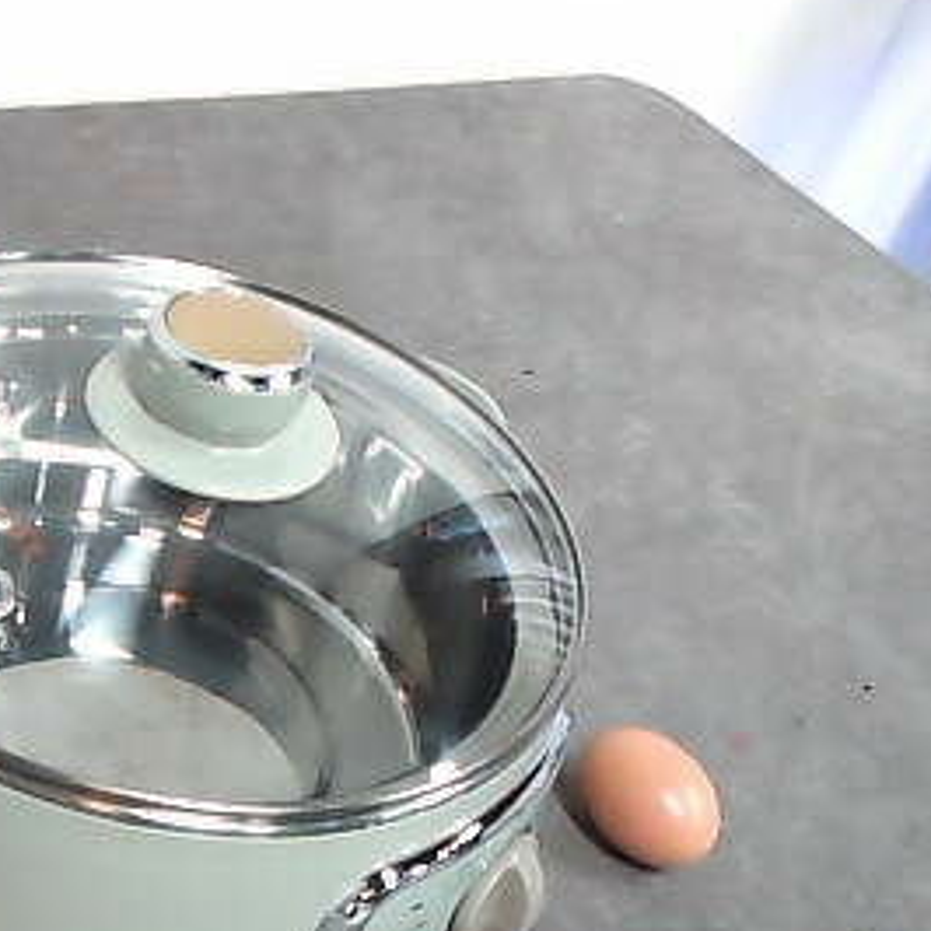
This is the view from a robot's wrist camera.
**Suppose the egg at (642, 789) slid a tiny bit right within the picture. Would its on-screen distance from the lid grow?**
Yes

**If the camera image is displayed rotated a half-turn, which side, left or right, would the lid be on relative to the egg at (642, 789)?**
Right

